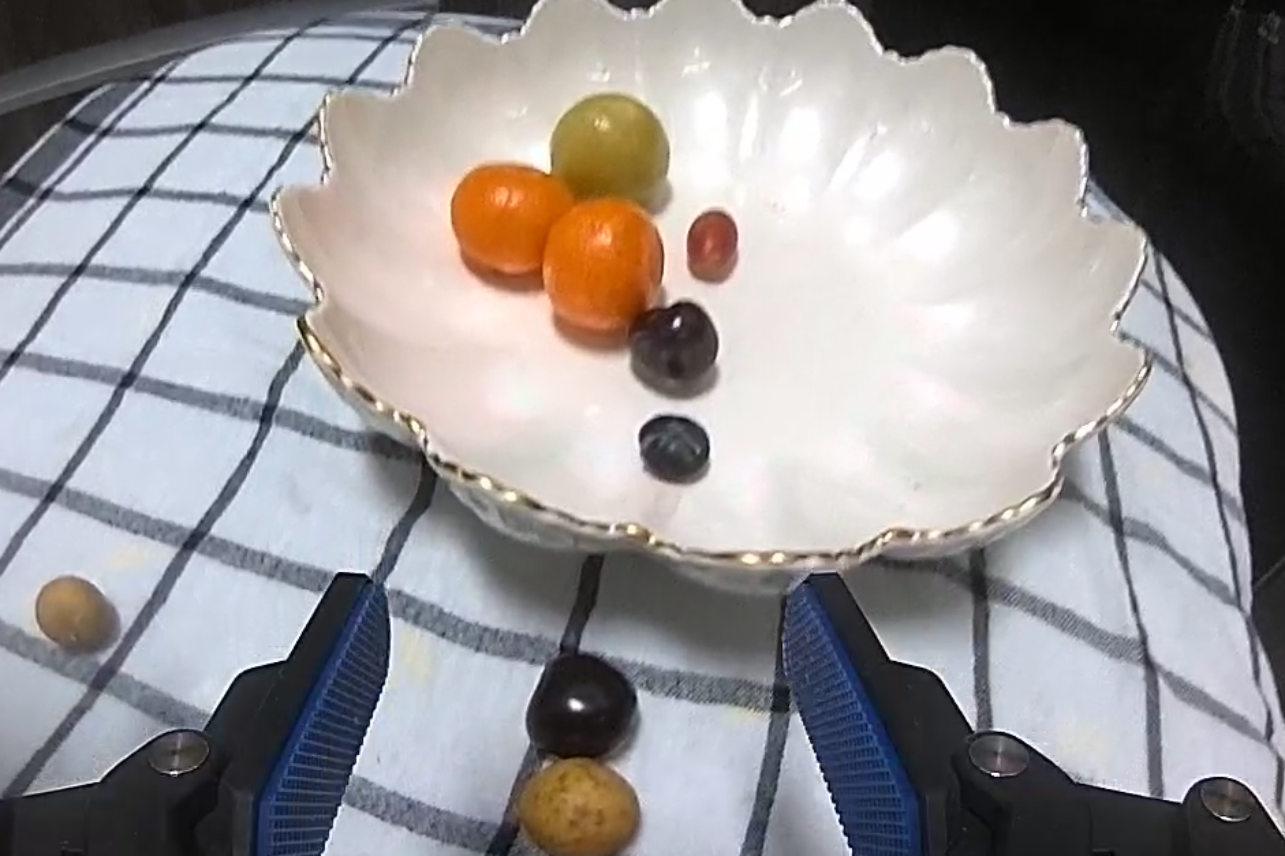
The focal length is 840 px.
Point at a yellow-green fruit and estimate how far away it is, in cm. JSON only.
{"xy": [608, 139], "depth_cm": 31.0}
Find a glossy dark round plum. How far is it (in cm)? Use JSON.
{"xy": [676, 448], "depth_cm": 24.5}
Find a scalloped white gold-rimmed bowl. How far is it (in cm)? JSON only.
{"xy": [918, 306], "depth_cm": 30.4}
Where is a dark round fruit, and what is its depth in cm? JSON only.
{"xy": [585, 701], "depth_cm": 19.1}
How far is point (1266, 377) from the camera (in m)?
0.396
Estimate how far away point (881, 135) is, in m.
0.334
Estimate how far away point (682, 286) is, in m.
0.311
